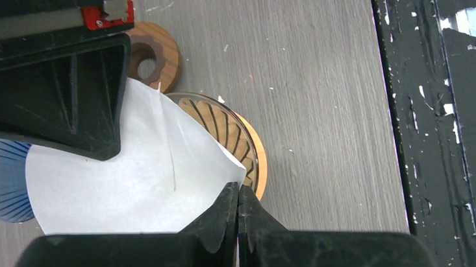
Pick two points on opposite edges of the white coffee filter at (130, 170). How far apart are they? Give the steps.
Physical size ≈ 10.5 cm
Edges: (43, 232), (198, 123)
Size in the image = √((198 − 43)² + (232 − 123)²) = 189 px
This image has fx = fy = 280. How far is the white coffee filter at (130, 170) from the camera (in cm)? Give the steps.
Distance from the camera = focal length × physical size / size in the image = 280 × 10.5 / 189 = 15.6 cm
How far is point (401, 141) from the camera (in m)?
0.313
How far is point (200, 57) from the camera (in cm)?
35.0
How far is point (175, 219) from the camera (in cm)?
16.1
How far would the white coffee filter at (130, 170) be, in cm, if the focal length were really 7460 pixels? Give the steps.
Distance from the camera = focal length × physical size / size in the image = 7460 × 10.5 / 189 = 414.4 cm
